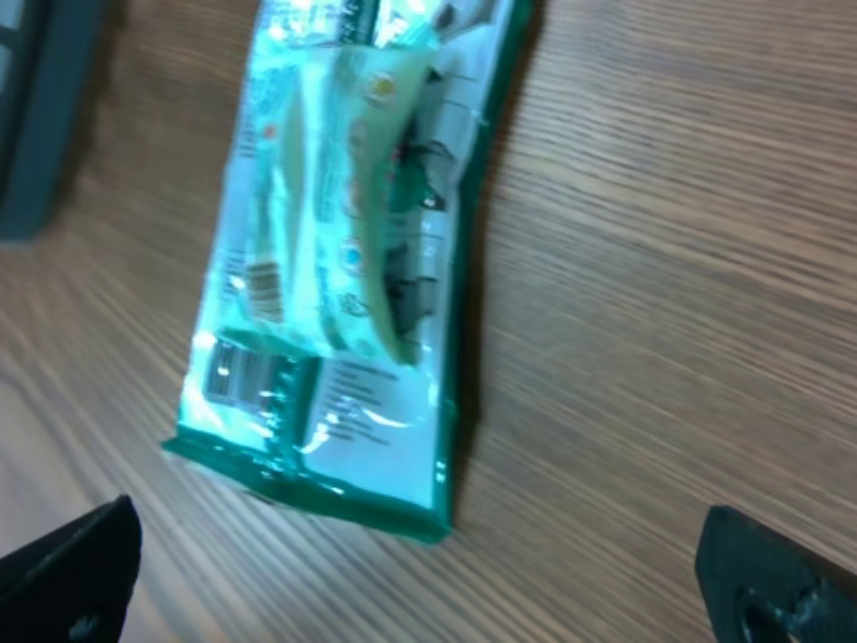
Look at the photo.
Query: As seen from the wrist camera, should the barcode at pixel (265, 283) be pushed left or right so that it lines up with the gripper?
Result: right
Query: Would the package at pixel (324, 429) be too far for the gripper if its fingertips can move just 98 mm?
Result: yes
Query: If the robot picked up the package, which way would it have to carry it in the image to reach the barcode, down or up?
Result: up
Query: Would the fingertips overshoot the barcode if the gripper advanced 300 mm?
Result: yes
